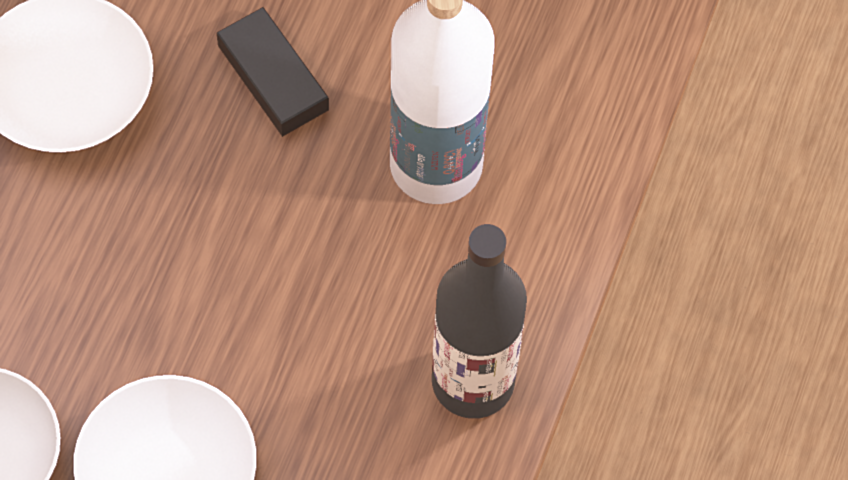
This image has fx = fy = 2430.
Input: please estimate depth for the bowl at pixel [70, 73]
A. 5.4 feet
B. 7.6 feet
Output: B. 7.6 feet
Input: Give an estimate of the distance between the bottle at pixel [439, 99] and the bowl at pixel [70, 73].
A. 1.4 feet
B. 0.8 feet
Output: A. 1.4 feet
Input: How much distance separates the camera from the block at pixel [272, 71]?
A. 4.2 feet
B. 7.5 feet
Output: B. 7.5 feet
Input: How far is the spot at pixel [262, 45] from where the picture was taken?
A. 7.6 feet
B. 12.5 feet
Output: A. 7.6 feet
